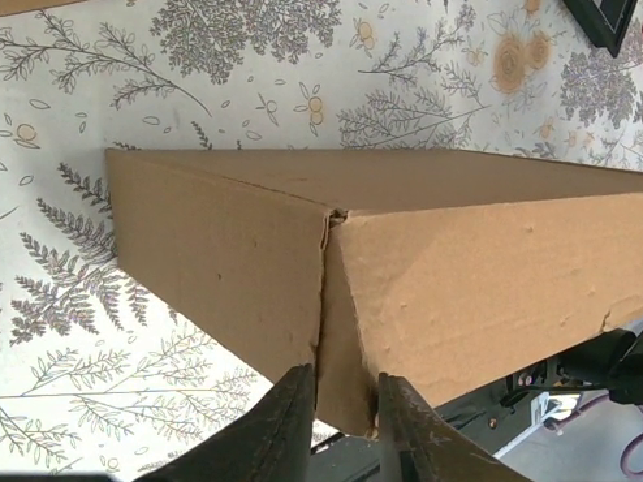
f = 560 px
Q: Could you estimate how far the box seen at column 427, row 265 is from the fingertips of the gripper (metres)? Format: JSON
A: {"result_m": 0.04}
